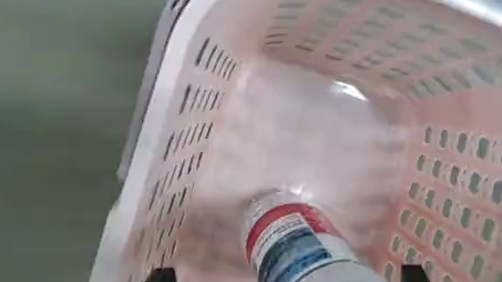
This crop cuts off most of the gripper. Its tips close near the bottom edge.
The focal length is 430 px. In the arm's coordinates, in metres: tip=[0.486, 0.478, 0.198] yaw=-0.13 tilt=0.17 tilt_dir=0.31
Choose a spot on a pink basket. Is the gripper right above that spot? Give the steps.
Pink basket: pixel (283, 143)
Going straight down, the gripper lands at: (270, 182)
Gap right in the image: about 0.010 m
Gap up in the image: about 0.031 m
Image right, in the arm's axes = (cos(yaw), sin(yaw)) = (cos(-0.13), sin(-0.13)) = (0.992, -0.130)
Image up, in the arm's axes = (-sin(yaw), cos(yaw)) = (0.130, 0.992)
Move = gap right * image right + gap up * image up = 0.010 * (0.992, -0.130) + 0.031 * (0.130, 0.992) = (0.014, 0.029) m
Target = tip + move = (0.486, 0.478) + (0.014, 0.029) = (0.500, 0.507) m
Length of the move = sqrt(0.014^2 + 0.029^2) = 0.032 m
Lined up (within 0.02 m)? 0.032 >= 0.02, so no
